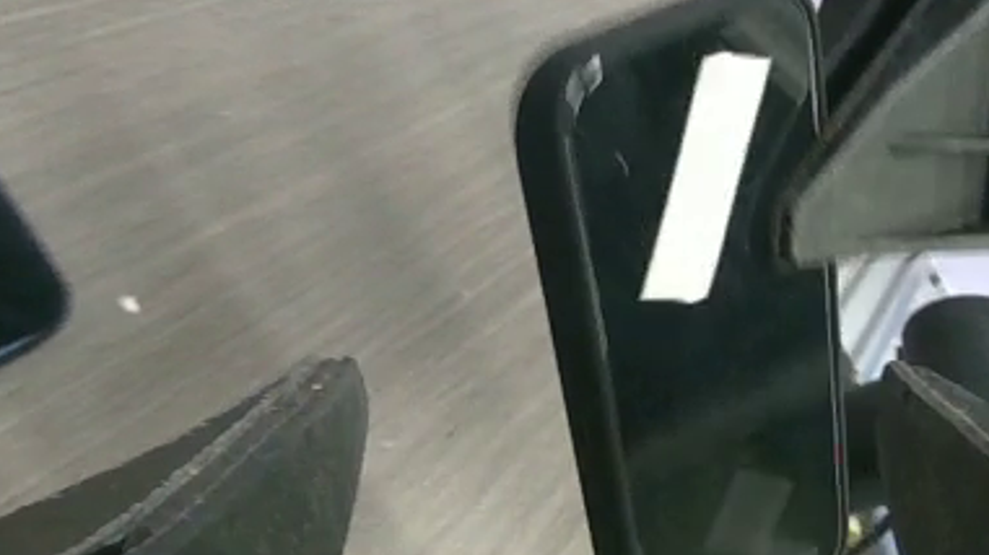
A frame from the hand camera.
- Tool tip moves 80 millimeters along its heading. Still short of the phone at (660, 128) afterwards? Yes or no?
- No
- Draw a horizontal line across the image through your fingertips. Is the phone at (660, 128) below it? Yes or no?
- No.
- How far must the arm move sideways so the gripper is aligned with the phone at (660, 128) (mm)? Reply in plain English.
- Probably 7 millimeters right.
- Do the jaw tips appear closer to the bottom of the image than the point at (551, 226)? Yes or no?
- Yes.
